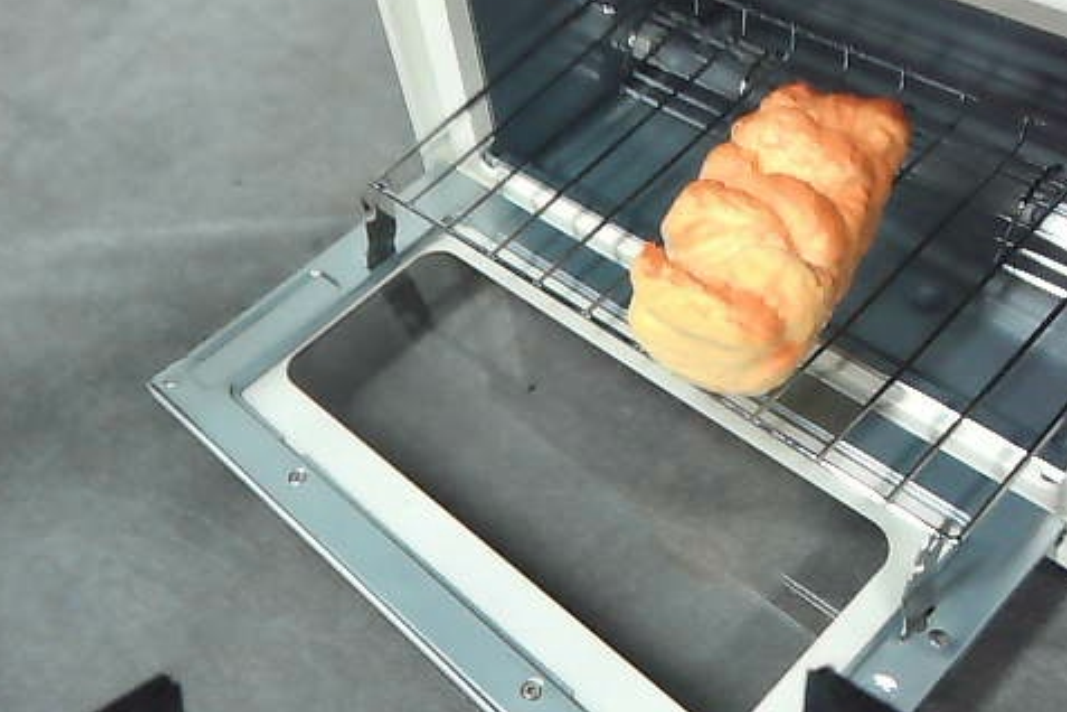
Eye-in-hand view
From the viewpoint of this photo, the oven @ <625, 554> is 14.9 in away.
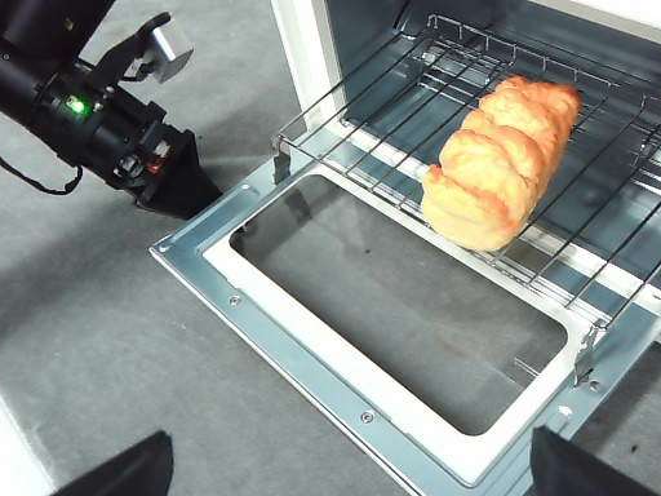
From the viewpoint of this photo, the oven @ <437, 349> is 15.1 in away.
